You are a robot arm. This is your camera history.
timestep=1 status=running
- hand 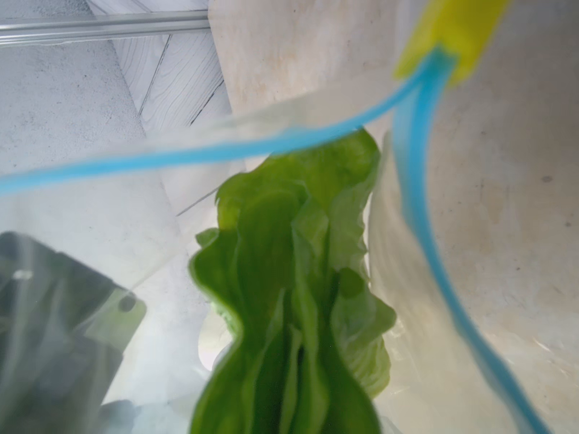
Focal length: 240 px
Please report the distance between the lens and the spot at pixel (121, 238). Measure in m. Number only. 0.62
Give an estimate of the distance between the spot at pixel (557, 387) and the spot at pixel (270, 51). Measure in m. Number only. 0.40
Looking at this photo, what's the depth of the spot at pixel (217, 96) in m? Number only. 0.64
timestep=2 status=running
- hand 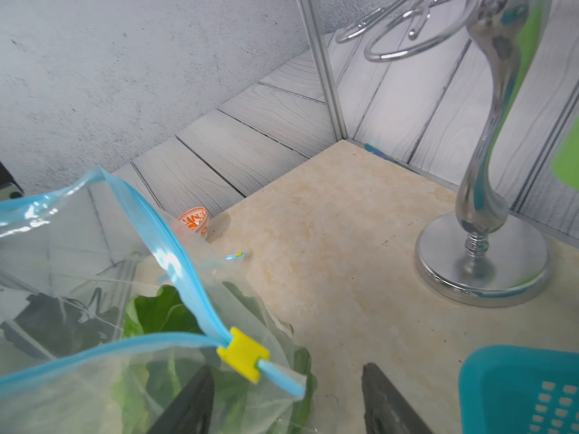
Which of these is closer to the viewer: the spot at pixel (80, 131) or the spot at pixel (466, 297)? spot at pixel (466, 297)
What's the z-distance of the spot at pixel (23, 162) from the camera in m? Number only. 0.55
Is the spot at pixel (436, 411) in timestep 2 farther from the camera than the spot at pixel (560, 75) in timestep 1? Yep.
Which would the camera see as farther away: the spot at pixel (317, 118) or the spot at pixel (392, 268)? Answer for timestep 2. spot at pixel (317, 118)
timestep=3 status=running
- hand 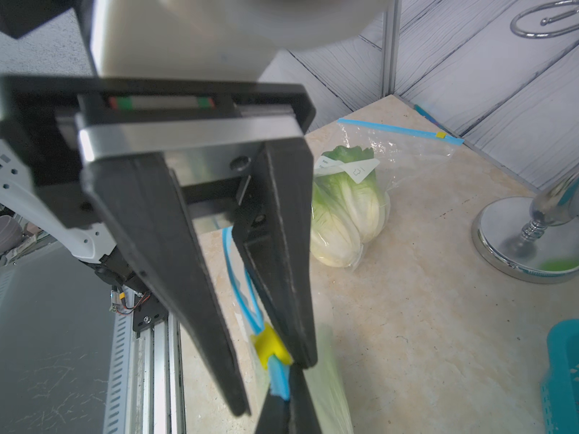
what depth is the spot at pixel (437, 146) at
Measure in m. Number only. 0.54
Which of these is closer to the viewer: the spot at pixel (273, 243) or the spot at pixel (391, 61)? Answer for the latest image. spot at pixel (273, 243)
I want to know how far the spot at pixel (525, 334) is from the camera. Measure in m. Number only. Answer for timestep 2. 0.25
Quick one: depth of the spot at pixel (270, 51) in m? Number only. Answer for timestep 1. 0.34
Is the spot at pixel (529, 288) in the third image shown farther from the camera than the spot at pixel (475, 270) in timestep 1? Yep.
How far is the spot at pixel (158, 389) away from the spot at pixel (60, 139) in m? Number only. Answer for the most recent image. 0.46
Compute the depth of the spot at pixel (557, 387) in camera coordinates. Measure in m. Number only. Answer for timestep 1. 0.12
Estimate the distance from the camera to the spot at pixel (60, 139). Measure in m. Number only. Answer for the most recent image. 0.07
